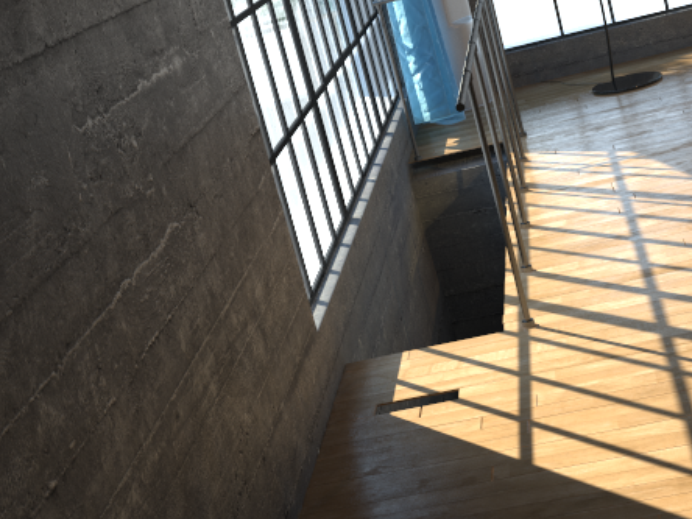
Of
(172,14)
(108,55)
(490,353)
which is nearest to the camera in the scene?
(108,55)

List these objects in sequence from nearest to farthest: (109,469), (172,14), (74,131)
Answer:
(109,469) < (74,131) < (172,14)

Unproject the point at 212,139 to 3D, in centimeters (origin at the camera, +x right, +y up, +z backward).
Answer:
(-34, 30, -345)

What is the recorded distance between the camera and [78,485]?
2.22 m

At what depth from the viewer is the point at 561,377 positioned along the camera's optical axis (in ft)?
12.8

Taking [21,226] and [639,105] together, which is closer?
[21,226]

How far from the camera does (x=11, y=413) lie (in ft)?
6.68

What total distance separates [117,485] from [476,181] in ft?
15.6

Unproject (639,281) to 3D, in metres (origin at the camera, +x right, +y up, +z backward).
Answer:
(0.95, -0.07, -4.47)

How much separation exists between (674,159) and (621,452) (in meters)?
2.65

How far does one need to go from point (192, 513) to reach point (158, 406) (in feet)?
0.77

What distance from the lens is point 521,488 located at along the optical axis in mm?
3318

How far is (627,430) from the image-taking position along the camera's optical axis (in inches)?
136

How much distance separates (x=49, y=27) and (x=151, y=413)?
2.45 ft

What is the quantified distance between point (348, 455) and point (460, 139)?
3.71 m

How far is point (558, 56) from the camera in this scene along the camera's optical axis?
8.12 meters

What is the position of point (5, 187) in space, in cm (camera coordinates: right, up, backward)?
(-54, 11, -218)

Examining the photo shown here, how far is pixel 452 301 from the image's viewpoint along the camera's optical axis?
732cm

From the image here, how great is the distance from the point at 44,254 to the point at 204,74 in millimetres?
1330

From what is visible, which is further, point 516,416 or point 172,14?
point 516,416

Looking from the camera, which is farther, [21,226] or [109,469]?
[109,469]

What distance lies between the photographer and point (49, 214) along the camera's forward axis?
2.33 metres

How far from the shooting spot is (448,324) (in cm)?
720
